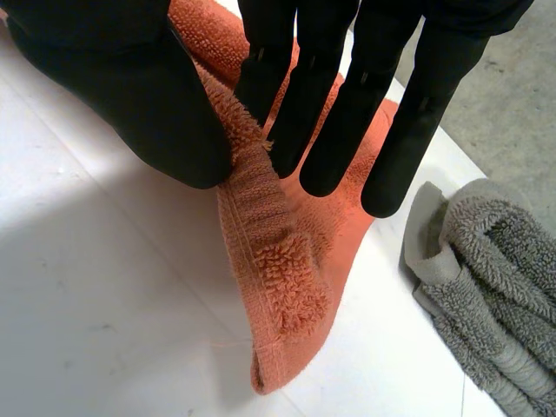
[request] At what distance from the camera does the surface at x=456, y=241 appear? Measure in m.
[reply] Estimated at 0.216 m.
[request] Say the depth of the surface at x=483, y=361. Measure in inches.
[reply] Approximately 8.2 in.
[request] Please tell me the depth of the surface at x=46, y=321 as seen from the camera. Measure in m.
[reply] Estimated at 0.106 m.
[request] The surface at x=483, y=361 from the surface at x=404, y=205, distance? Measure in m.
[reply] roughly 0.130 m
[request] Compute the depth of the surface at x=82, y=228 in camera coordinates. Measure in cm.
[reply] About 12.5 cm.
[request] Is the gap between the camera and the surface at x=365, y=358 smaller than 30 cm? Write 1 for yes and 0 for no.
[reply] 1
